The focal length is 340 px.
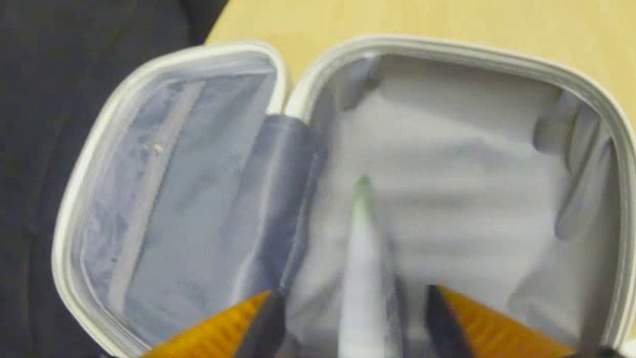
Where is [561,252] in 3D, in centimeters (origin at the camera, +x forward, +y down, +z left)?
(16.9, 5.9, -15.6)

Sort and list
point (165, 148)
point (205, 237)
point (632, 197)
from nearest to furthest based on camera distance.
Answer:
point (632, 197) → point (205, 237) → point (165, 148)

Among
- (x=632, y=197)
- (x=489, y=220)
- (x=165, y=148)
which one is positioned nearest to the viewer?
(x=632, y=197)

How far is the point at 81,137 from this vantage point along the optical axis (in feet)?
2.167

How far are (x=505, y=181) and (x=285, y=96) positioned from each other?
0.544 ft

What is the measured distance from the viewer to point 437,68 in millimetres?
206

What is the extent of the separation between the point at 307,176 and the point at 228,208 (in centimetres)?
7.2

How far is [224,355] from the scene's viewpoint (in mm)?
93

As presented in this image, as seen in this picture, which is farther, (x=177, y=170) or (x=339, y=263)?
(x=177, y=170)

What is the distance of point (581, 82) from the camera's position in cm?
15.7

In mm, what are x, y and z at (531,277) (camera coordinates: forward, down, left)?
(174, 76, -135)

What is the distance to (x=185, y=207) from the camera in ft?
0.843

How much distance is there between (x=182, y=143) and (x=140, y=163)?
5.9 cm

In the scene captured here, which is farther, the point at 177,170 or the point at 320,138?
the point at 177,170

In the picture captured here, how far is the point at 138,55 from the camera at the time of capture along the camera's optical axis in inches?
30.87

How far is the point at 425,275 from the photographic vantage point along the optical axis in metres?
0.199

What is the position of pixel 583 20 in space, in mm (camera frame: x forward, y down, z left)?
(253, -212, -312)

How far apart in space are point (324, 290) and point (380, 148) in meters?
0.120

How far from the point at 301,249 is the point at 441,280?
0.093 metres

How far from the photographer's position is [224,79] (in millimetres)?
286

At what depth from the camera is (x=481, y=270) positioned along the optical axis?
18.8 centimetres

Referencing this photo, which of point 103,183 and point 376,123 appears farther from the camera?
point 103,183

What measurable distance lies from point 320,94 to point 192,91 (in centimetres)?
15.6
